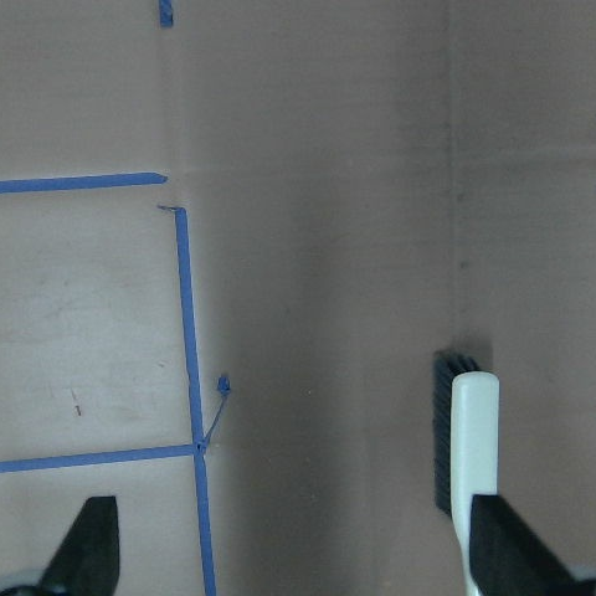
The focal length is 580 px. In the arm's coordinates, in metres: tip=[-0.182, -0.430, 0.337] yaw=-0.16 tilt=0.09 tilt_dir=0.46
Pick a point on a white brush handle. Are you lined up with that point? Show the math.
White brush handle: pixel (476, 390)
Spot straight below the gripper: (241, 343)
Gap right in the image ≈ 0.187 m
Gap up in the image ≈ -0.038 m
Image right, in the arm's axes = (cos(yaw), sin(yaw)) = (cos(-0.16), sin(-0.16)) = (0.987, -0.159)
Image up, in the arm's axes = (-sin(yaw), cos(yaw)) = (0.159, 0.987)
Move = gap right * image right + gap up * image up = 0.187 * (0.987, -0.159) + (-0.038) * (0.159, 0.987) = (0.179, -0.067) m
New position = tip + move = (-0.182, -0.430) + (0.179, -0.067) = (-0.003, -0.497) m
Length of the move = sqrt(0.179^2 + (-0.067)^2) = 0.191 m
Lined up (within 0.02 m)? 0.191 >= 0.02, so no
